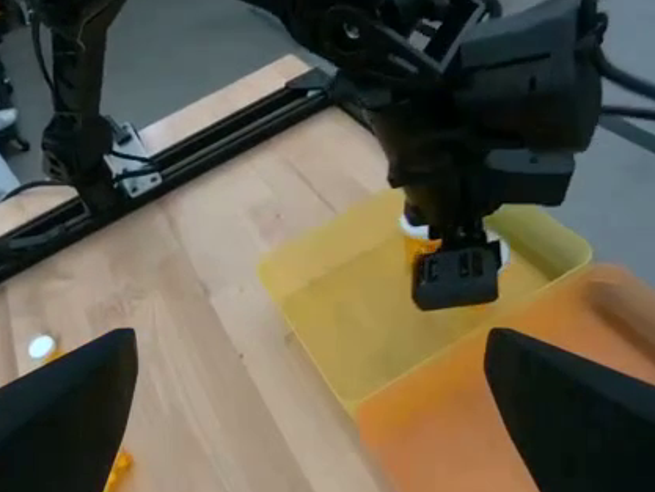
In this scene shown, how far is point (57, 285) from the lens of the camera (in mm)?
625

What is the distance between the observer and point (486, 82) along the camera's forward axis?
293 millimetres

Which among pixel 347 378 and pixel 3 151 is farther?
pixel 3 151

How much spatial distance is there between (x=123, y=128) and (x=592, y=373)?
81.6 centimetres

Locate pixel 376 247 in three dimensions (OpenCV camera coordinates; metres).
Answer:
(0.052, 0.002, 0.577)

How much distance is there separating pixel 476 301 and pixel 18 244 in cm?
59.0

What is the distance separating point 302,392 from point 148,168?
1.342ft

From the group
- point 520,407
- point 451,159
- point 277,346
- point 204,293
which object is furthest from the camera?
point 204,293

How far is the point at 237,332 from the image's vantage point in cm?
53.4

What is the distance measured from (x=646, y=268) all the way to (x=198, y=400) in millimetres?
1383

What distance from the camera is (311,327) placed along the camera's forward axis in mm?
523

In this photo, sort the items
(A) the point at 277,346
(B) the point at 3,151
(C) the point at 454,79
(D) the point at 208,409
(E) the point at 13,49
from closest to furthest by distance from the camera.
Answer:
(C) the point at 454,79 → (D) the point at 208,409 → (A) the point at 277,346 → (B) the point at 3,151 → (E) the point at 13,49

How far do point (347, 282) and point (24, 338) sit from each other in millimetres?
398

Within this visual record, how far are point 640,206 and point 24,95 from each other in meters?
3.112

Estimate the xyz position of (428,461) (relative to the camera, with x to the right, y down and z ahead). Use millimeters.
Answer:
(81, 177, 424)

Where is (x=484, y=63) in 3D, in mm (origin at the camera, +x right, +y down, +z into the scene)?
(84, -99, 291)

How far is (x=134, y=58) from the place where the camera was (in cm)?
292.8

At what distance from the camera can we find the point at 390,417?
16.68 inches

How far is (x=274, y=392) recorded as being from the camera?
48.3 cm

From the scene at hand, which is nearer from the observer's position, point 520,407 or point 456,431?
point 520,407

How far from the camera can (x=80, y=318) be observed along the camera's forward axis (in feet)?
1.910

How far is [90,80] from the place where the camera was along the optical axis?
500mm

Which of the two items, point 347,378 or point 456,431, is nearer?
point 456,431
